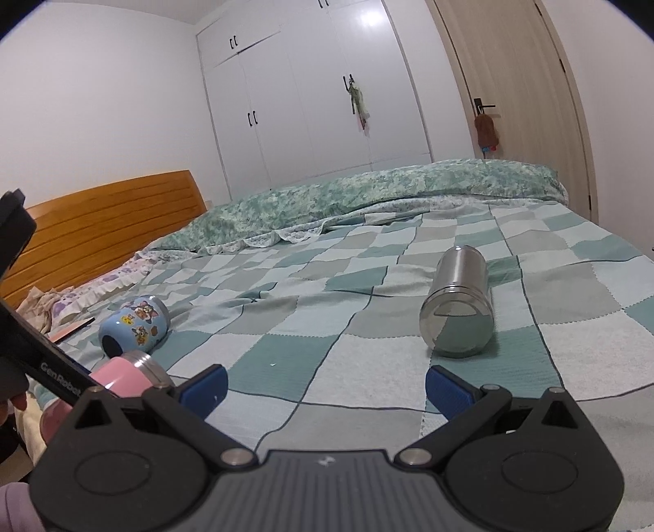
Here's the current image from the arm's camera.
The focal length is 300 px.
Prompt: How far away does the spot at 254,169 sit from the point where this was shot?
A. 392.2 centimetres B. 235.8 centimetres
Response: B

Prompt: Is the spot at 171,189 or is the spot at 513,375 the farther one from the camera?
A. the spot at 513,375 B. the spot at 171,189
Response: B

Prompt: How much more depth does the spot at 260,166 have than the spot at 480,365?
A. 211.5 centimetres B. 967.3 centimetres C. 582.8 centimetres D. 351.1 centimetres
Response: A

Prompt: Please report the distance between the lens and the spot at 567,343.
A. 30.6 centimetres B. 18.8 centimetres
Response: B

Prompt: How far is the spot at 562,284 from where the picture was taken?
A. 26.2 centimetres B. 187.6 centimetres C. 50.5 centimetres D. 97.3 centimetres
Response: A

